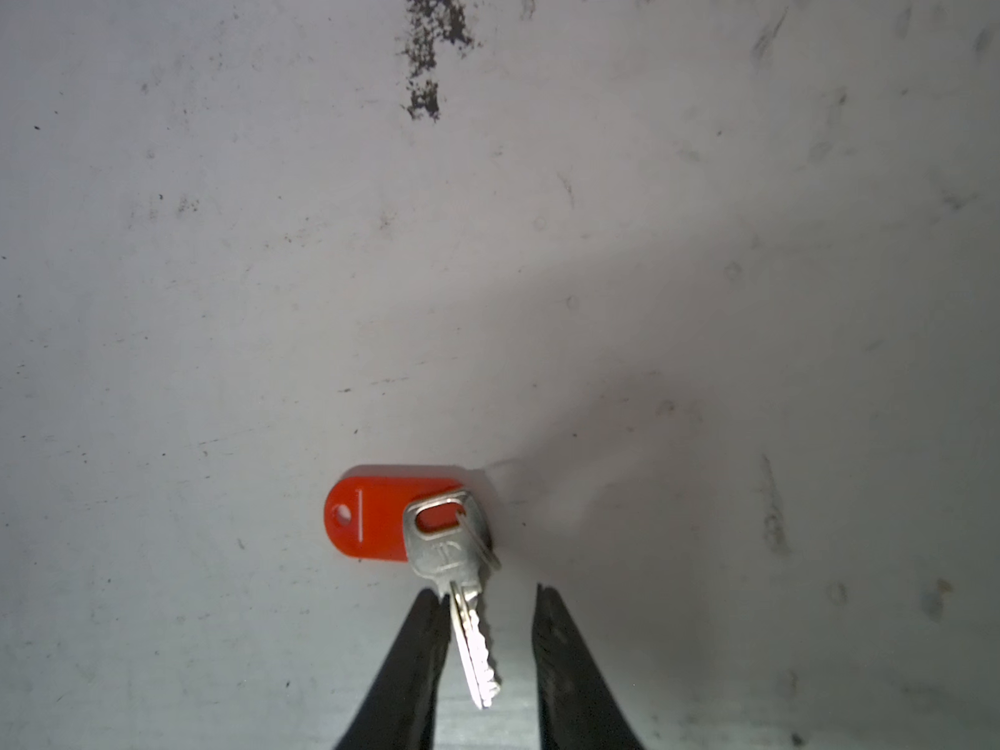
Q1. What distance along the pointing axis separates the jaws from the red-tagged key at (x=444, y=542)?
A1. Along the tool axis, the red-tagged key at (x=444, y=542) sits beyond the tool tip by 0.8 in.

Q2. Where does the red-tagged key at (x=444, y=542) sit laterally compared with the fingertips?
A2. The lateral move that lines the hand up with the red-tagged key at (x=444, y=542) is 0.4 in to the left.

